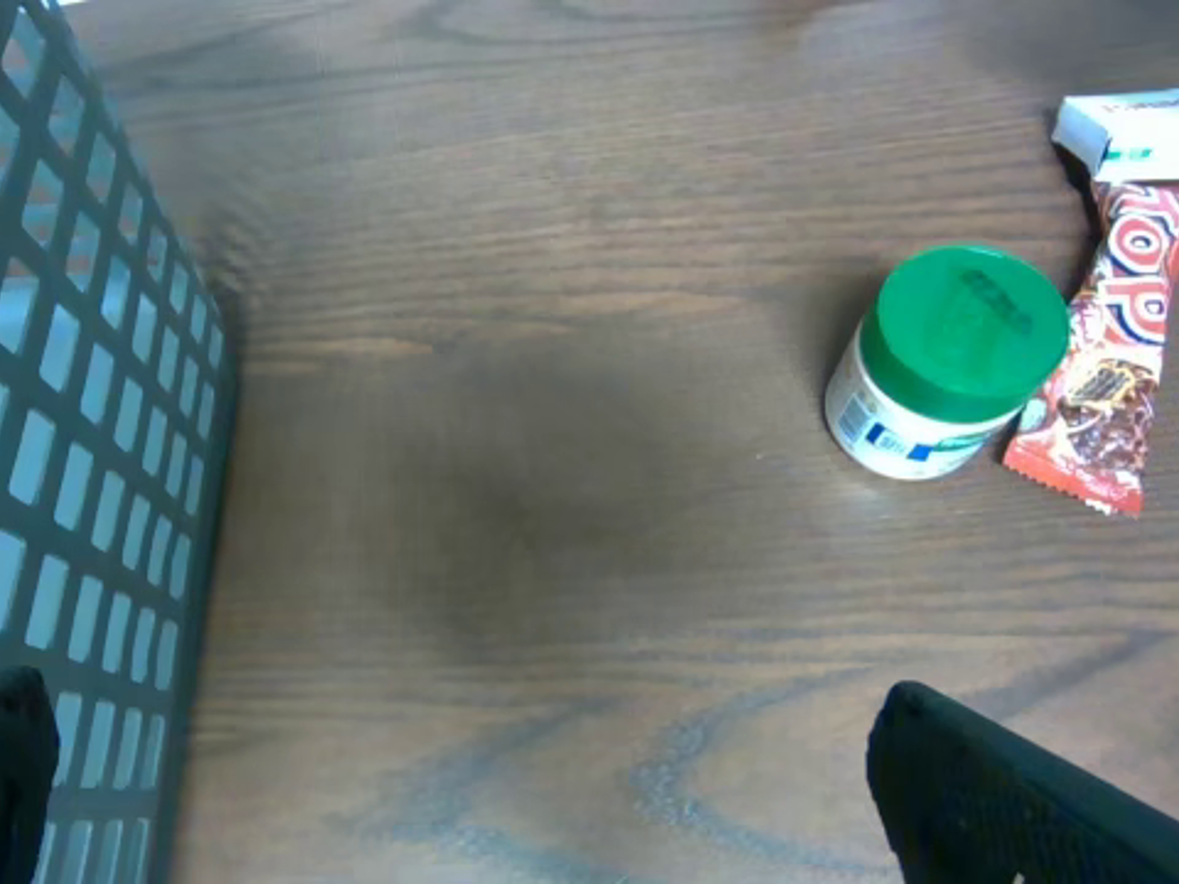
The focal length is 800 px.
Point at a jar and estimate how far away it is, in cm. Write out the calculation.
Location: (954, 354)
Opposite edges: (853, 458), (1023, 264)
Size in pixels = sqrt((1023 - 853)^2 + (458 - 264)^2) = 258 px
Physical size: about 9.9 cm
Distance = focal length * physical size / size in pixels = 800 * 9.9 / 258 = 30.7 cm
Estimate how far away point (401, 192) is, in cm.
46.2
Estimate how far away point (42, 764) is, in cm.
9.0
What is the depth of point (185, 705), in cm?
34.0
